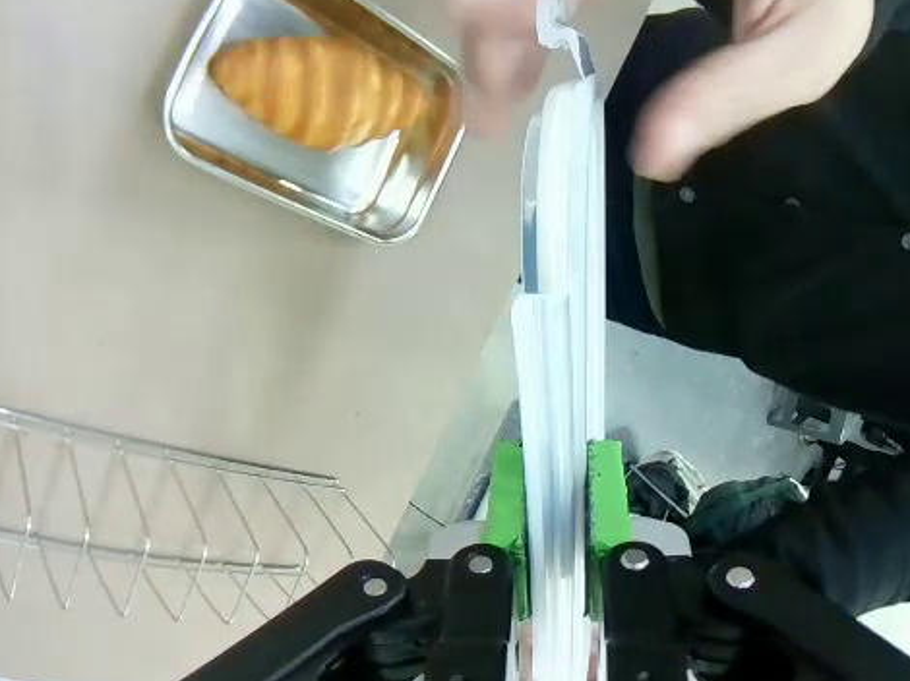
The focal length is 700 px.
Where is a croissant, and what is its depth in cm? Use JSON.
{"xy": [324, 93], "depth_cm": 40.1}
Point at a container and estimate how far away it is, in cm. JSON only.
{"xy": [370, 190], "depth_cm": 48.2}
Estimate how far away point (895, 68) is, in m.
0.44
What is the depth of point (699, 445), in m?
2.92
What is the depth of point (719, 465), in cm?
310.2
